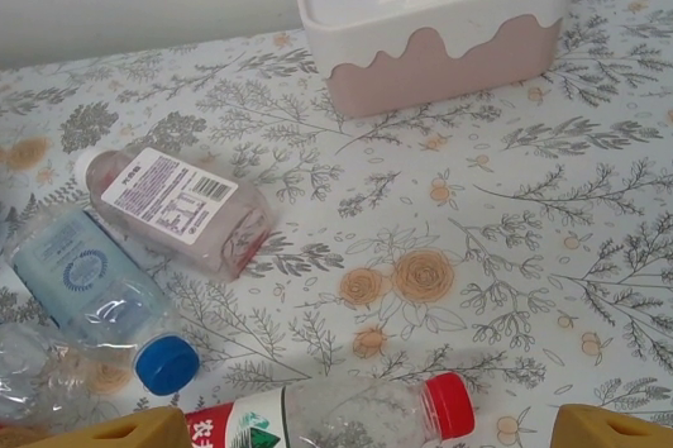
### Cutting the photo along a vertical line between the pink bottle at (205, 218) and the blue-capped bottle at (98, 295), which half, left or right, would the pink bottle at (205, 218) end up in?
right

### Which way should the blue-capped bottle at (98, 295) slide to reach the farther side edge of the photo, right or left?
right

